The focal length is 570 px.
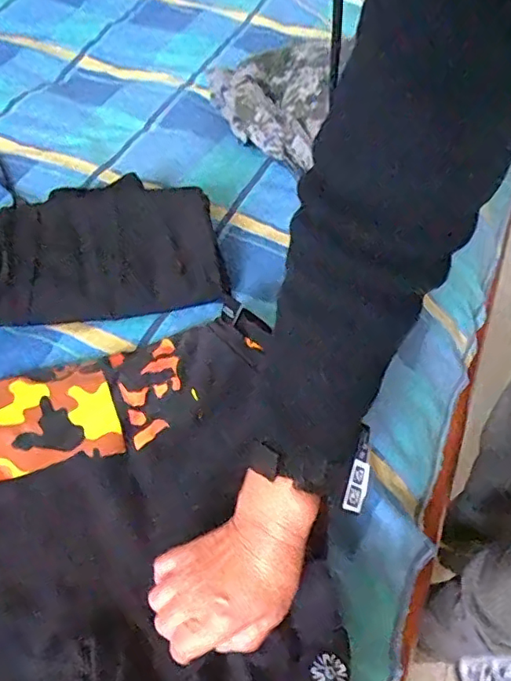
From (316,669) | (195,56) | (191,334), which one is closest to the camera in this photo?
(316,669)

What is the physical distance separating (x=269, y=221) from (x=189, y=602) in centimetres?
53.2

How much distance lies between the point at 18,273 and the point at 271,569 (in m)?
0.43

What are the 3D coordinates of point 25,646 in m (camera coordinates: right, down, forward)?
(-0.178, 0.236, 0.401)

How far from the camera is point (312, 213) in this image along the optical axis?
0.38m

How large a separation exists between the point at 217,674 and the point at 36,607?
157mm

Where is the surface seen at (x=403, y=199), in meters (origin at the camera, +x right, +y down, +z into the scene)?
(0.089, -0.082, 0.370)

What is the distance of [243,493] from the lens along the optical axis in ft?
1.32

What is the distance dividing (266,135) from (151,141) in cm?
17.6

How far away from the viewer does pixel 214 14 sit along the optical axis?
1132 mm

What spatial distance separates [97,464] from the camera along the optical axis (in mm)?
505

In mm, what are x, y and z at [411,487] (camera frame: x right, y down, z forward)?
(169, 161, 607)

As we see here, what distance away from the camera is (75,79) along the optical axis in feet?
3.13

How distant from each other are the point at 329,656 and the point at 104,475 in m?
0.25

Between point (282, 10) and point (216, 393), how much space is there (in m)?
0.90

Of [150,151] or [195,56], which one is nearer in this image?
[150,151]

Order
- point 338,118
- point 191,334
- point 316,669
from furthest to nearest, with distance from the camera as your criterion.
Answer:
point 191,334 → point 316,669 → point 338,118

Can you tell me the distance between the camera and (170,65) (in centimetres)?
100.0

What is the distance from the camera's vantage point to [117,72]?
979mm

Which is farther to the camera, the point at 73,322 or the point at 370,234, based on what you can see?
the point at 73,322

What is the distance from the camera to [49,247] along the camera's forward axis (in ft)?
2.12

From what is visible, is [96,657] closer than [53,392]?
Yes

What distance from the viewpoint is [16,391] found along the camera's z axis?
0.53 meters
